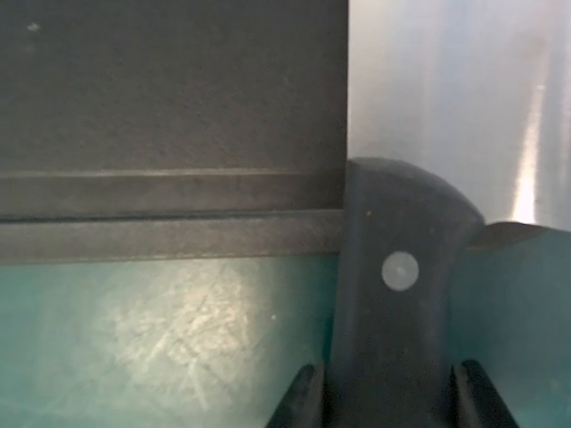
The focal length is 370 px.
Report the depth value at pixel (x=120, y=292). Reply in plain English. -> Roughly 4.3 inches.
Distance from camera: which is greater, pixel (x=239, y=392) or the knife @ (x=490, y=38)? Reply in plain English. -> It would be pixel (x=239, y=392).
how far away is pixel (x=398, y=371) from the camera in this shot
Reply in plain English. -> It's 3.1 inches away.
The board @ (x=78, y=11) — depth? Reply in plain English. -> It's roughly 3.8 inches from the lens.
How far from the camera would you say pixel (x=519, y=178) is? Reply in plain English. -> It's roughly 3.2 inches from the lens.
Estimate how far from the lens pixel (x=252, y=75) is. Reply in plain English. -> Its depth is about 3.7 inches.
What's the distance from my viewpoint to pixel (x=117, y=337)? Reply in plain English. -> Somewhere near 4.4 inches.
